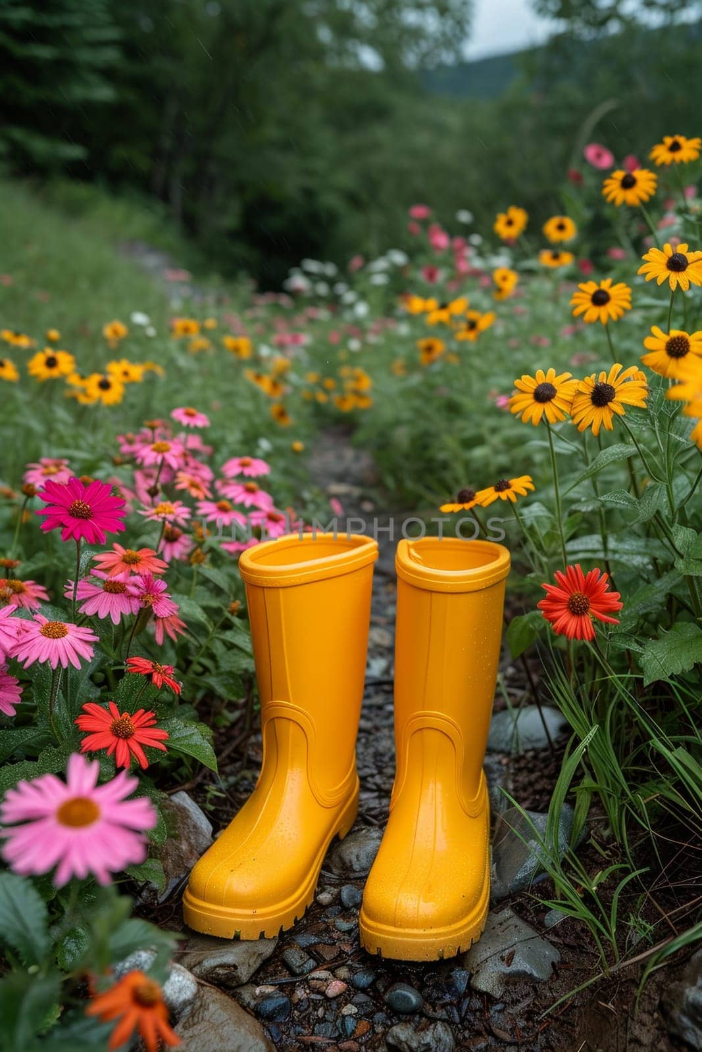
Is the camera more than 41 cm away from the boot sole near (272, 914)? yes
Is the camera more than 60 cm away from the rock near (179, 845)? yes
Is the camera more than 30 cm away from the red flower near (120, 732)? yes
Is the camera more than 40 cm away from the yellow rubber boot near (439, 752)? yes
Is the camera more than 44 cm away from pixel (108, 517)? yes
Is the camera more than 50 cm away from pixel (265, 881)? yes
